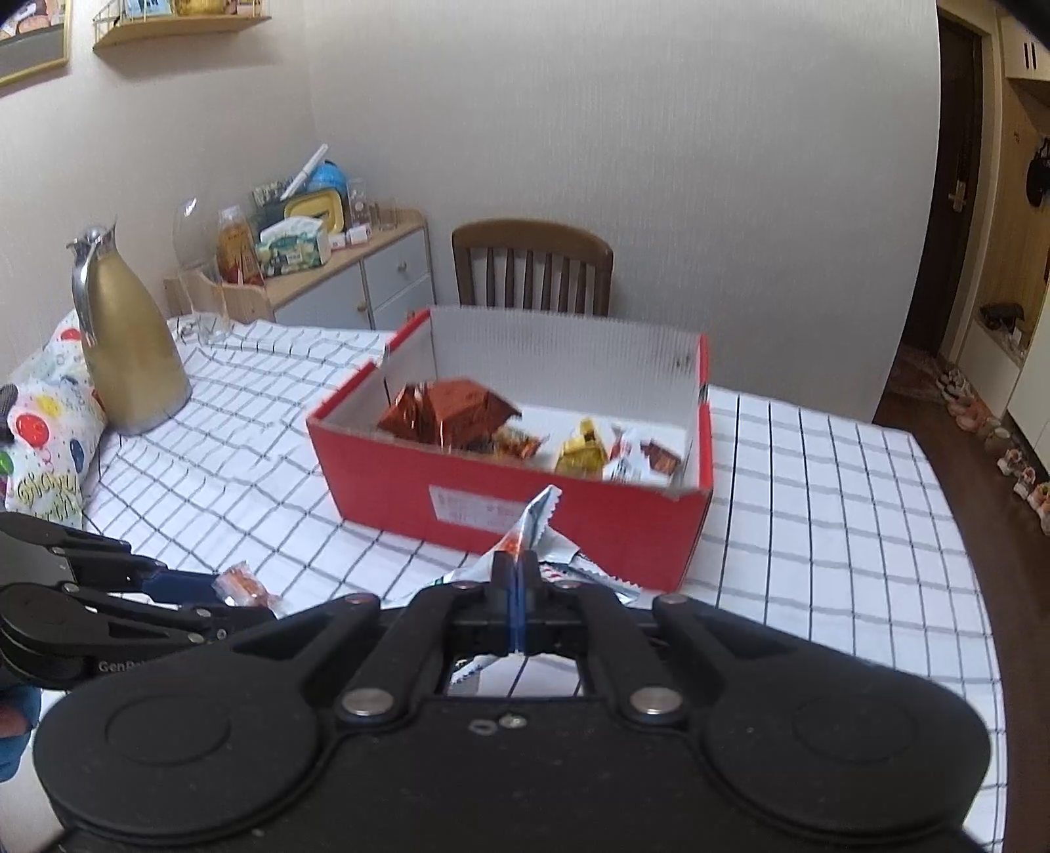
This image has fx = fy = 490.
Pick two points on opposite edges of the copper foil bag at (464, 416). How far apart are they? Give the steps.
Real size ~ 8.9 cm
Edges: (394, 400), (503, 425)
Size in pixels = sqrt((503 - 394)**2 + (425 - 400)**2) = 112 px
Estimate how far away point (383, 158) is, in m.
1.123
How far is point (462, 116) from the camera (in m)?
0.999
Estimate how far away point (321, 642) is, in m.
0.072
